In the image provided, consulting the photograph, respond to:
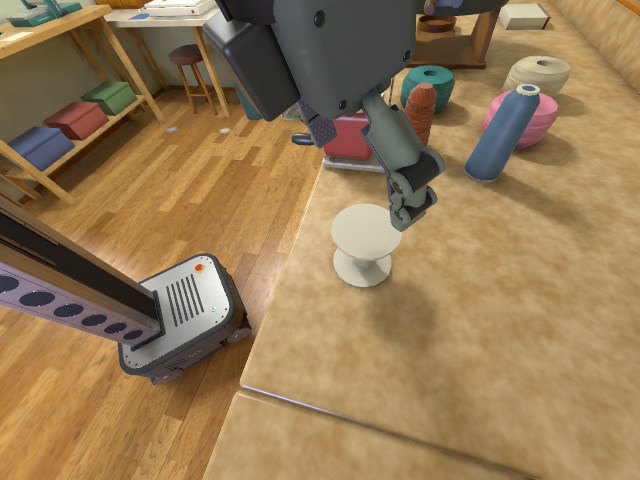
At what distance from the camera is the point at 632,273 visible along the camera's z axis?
306 millimetres

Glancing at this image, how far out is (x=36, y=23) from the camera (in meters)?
1.53

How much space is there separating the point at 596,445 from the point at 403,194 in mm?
304

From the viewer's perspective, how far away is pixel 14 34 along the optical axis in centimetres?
145.6

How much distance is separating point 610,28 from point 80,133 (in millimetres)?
2843

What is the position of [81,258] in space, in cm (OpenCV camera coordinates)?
(-72.8, 5.6, 75.0)

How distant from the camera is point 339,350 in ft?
0.92

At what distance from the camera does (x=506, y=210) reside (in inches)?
14.81

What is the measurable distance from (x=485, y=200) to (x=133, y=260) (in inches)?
71.04

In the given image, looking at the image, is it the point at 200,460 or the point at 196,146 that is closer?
the point at 200,460

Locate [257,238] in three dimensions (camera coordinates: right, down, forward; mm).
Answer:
(-390, -9, 1533)

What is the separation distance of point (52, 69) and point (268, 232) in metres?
2.22

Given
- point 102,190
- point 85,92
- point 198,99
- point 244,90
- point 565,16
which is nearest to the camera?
point 244,90

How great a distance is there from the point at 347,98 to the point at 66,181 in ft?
9.39

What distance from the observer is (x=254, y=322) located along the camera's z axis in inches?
48.44

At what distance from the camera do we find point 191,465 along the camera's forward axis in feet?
3.06

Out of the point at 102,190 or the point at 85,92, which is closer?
the point at 102,190

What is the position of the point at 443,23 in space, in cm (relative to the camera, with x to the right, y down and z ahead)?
(42.1, -73.8, 83.8)

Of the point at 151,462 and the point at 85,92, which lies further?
the point at 85,92

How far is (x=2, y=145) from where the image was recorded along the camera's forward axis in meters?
1.43

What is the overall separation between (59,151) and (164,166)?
2.090 ft

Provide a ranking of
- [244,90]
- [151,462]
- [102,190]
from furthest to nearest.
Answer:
[102,190] > [151,462] > [244,90]

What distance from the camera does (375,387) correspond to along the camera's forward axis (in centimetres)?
25.6
